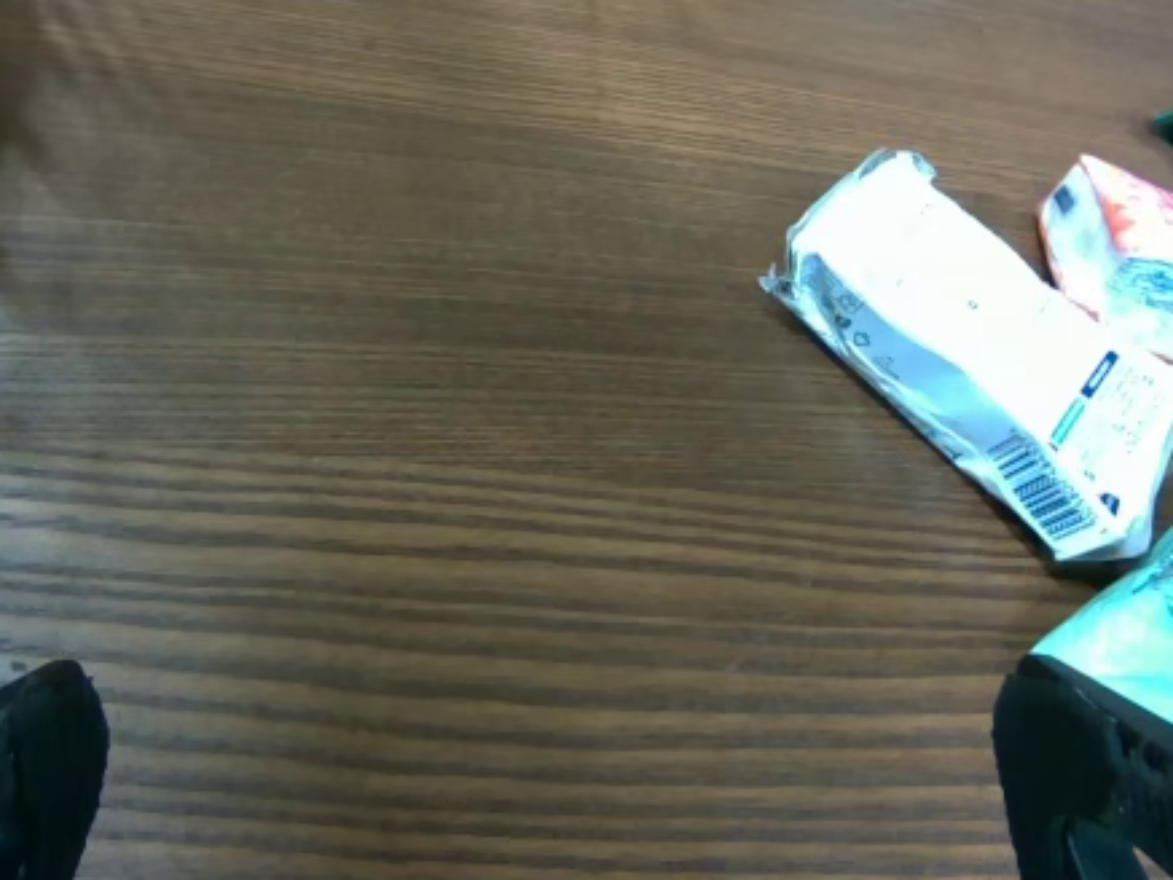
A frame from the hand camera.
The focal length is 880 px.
1. Which way does the printed barcode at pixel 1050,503 travel if it's shoved inward, toward the photo's middle, left or right? Answer in JSON.
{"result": "left"}
2. Would the centre of the photo get closer to the white packet at pixel 1050,409 if the white packet at pixel 1050,409 were nudged slightly rightward? Answer in JSON.
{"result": "no"}
3. Which way should the printed barcode slide to get closer to the centre of the photo, right or left? Answer in JSON.
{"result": "left"}
